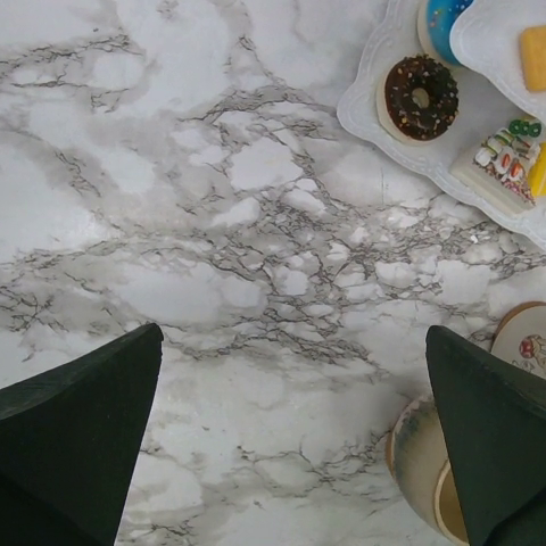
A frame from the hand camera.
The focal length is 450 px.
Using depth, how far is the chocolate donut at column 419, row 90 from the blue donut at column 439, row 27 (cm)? About 4.9 cm
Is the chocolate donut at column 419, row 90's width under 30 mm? No
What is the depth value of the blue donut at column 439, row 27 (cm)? About 34.7 cm
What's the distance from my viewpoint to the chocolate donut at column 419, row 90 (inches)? About 14.1 in
